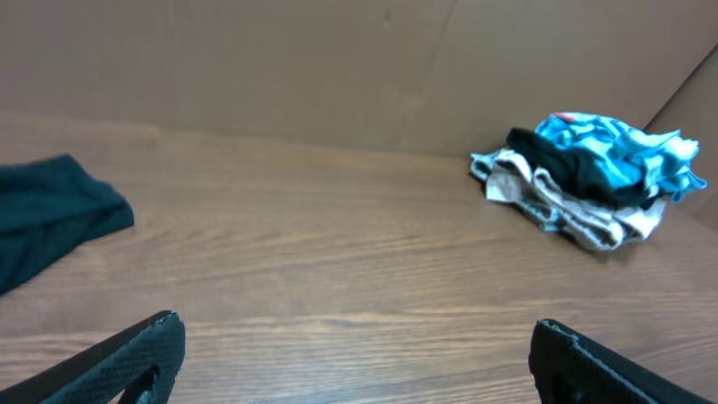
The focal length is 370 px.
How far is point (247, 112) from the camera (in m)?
0.584
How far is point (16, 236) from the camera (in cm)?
30.5
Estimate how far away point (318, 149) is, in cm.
62.9
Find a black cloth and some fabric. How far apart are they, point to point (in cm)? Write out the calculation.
Black cloth: pixel (577, 174), depth: about 55.4 cm
Fabric: pixel (642, 161), depth: about 53.6 cm
Gap in the image plane: about 8.9 cm
Depth gap = 55.4 - 53.6 = 1.8 cm
Straight-line distance = sqrt(gap in the image plane^2 + depth gap^2) = sqrt(8.9^2 + 1.8^2) = 9.1 cm
